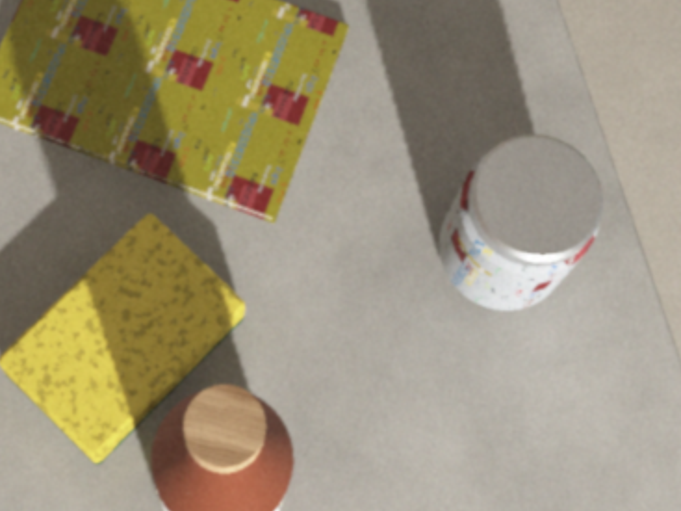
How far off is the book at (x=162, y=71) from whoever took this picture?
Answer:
85.3 centimeters
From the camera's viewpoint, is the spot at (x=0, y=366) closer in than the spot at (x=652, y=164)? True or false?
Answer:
True
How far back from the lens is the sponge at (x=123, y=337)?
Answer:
79.6 centimeters
